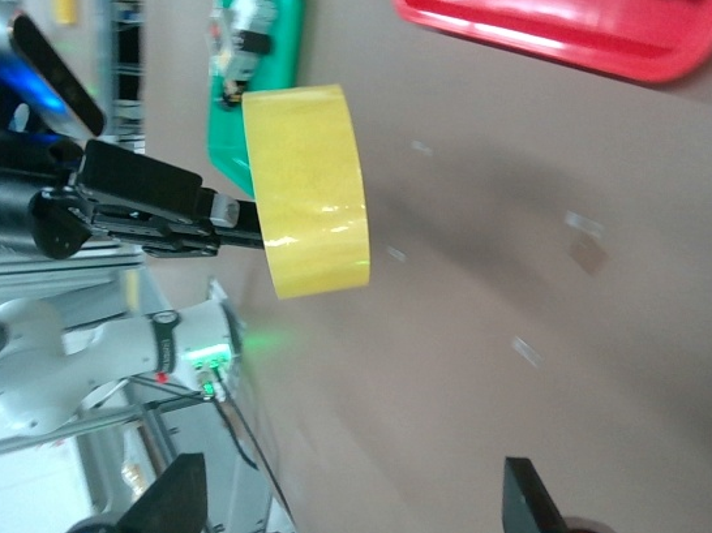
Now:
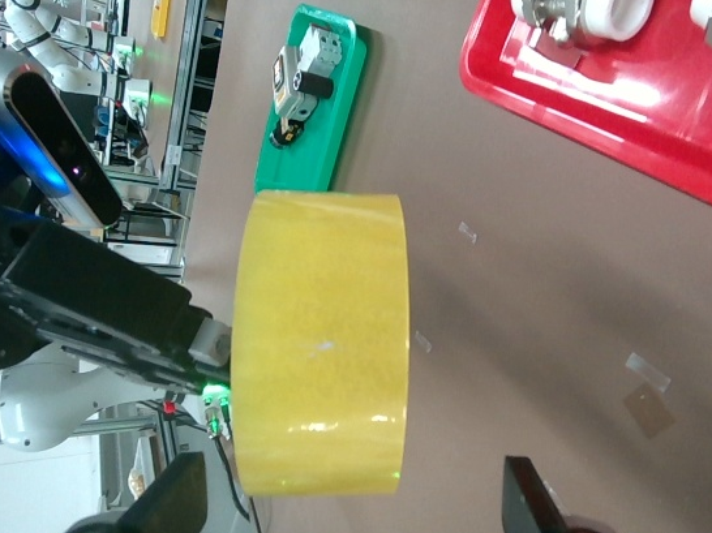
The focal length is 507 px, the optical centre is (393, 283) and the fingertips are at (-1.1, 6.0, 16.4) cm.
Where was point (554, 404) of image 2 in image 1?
[515, 273]
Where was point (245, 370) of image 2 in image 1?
[266, 213]
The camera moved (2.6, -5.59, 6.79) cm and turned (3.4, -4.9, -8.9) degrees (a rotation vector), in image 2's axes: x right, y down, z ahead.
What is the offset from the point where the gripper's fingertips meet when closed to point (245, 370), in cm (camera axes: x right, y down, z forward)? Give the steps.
In image 1: (266, 213)
Lens distortion: small
Corrected for the turn = (266, 213) rotated by (-3.4, 4.9, 8.9) degrees = (321, 229)
Parallax in y = 229 - 370 = -141 px
Pixels from centre = 229 - 283 = -54 px
Depth = (focal length * move down - pixels from centre * move ahead) / parallax = (507 * (-5.59) - (-54) * 6.79) / (-141) = (-2834.13 - (-366.66)) / (-141) = -2467.47 / (-141) = 17.5 cm
Right of the camera = (x - centre x) * depth / focal length = (245 - 393) * 17.5 / 507 = -5.1 cm
Down from the camera = (y - centre y) * depth / focal length = (370 - 283) * 17.5 / 507 = 3.0 cm
Offset = (right, down, depth) - fingertips = (-5.1, 3.0, 17.5) - (-1.1, 6.0, 16.4) = (-4.0, -3.0, 1.1) cm
Would the fingertips close on that exact spot? no
